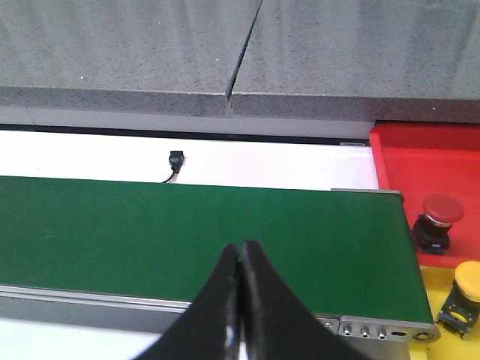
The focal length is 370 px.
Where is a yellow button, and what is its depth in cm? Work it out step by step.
Location: (467, 271)
Endpoints: (467, 261), (467, 298)
Size in the image = 298 − 261 = 37 px
Real size ≈ 3.4 cm
Distance = focal length × real size / size in the image = 370 × 3.4 / 37 = 34.0 cm
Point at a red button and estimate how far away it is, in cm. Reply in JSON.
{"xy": [442, 208], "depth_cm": 38.4}
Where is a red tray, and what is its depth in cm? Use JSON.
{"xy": [422, 160], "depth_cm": 55.0}
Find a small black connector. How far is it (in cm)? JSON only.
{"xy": [175, 159], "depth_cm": 57.2}
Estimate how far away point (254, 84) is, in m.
0.563
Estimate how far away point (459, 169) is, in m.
0.532
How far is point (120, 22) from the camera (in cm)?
78.6
